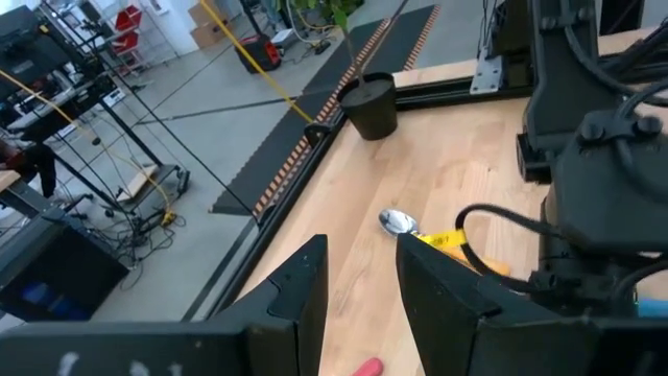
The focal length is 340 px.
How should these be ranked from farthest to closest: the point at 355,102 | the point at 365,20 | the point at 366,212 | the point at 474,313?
the point at 365,20 → the point at 355,102 → the point at 366,212 → the point at 474,313

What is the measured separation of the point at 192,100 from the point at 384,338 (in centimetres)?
487.8

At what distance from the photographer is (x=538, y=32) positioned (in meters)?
0.265

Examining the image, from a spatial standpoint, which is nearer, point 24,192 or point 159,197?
point 24,192

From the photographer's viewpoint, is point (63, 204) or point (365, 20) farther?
point (365, 20)

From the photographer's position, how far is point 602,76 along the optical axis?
0.243 meters

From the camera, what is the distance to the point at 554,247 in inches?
9.42

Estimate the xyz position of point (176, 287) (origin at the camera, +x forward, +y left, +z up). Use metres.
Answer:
(1.986, 0.945, -0.570)

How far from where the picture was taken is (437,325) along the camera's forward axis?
0.260 feet

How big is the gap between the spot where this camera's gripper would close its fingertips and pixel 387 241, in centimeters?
40.1

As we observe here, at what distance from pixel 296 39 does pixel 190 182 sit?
2.732 meters

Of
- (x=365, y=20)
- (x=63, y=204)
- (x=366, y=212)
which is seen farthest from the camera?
(x=365, y=20)

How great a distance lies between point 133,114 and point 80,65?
8.111 feet

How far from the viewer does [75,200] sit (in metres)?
3.236

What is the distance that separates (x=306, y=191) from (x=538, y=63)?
0.469m

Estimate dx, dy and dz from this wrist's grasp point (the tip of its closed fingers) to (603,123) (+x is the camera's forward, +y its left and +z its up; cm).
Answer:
(7.5, -13.8, 5.6)

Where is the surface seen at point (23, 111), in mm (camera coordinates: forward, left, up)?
(2373, 2224, 568)

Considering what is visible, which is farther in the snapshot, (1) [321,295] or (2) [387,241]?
(2) [387,241]

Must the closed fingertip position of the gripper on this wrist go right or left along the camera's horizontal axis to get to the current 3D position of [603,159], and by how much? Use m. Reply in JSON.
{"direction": "right", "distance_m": 0.135}

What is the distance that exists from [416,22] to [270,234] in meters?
3.435

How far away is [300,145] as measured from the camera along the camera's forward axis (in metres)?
2.555

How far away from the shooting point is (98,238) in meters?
2.234

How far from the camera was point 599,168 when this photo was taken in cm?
18.0

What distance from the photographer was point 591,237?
0.172m

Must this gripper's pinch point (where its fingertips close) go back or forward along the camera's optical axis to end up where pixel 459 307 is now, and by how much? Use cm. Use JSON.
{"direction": "back", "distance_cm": 4.2}

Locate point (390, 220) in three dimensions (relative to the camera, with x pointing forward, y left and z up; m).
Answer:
(0.490, -0.078, -0.043)

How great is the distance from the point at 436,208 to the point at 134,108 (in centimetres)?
547.6
